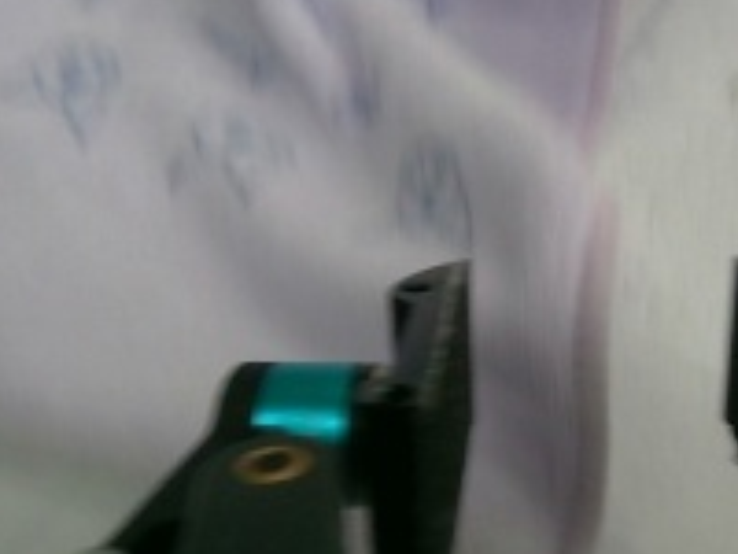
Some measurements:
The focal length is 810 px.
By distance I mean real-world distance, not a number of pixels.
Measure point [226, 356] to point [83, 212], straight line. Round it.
Close to 5 cm.
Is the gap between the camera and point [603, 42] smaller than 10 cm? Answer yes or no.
no
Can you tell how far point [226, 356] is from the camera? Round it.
I'd estimate 16 cm.
